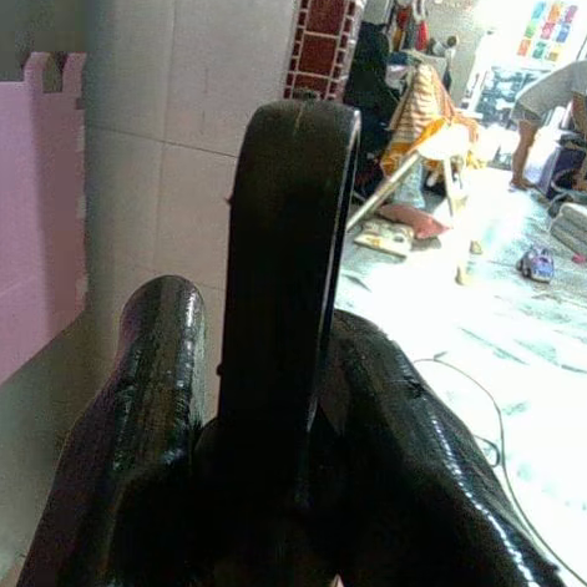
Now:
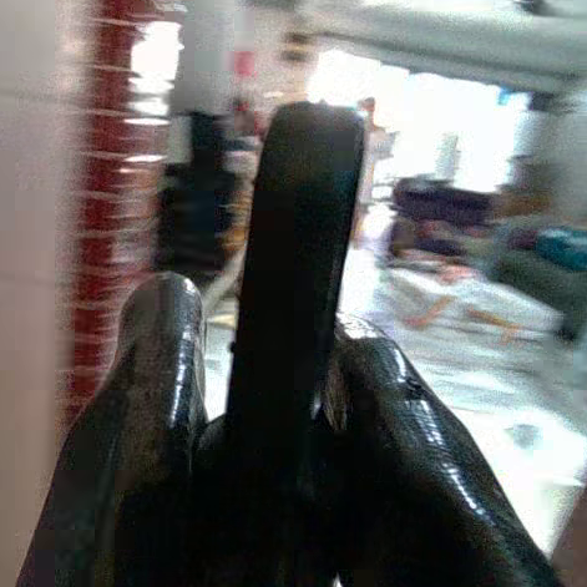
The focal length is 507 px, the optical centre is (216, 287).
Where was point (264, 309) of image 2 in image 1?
on the gripper
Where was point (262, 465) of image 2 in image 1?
on the gripper
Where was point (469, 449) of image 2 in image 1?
on the gripper
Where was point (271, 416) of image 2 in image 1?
on the gripper
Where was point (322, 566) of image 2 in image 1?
on the gripper
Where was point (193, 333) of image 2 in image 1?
on the gripper
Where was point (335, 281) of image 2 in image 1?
on the gripper
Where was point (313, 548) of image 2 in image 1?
on the gripper
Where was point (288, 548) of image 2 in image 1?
on the gripper
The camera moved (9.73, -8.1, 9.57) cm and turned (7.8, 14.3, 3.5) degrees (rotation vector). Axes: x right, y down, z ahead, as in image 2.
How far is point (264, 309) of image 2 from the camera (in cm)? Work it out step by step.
Match in image 1: it moves with the camera, so can't triangulate
Estimated depth ≈ 6.3 cm
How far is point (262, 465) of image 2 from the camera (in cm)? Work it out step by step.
Match in image 1: it moves with the camera, so can't triangulate
Estimated depth ≈ 6.4 cm
